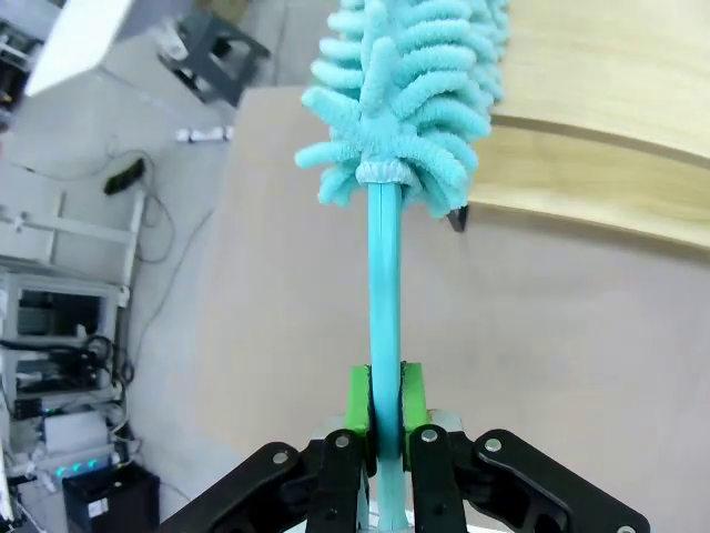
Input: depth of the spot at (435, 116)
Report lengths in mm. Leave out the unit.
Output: 126
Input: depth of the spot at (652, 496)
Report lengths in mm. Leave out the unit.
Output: 388
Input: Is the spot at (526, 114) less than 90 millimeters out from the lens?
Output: No.
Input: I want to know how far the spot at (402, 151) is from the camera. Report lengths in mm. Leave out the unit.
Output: 126
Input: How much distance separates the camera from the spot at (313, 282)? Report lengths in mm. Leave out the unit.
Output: 574
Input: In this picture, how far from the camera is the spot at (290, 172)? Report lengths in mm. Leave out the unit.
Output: 600
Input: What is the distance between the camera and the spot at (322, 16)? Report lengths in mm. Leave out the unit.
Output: 1696
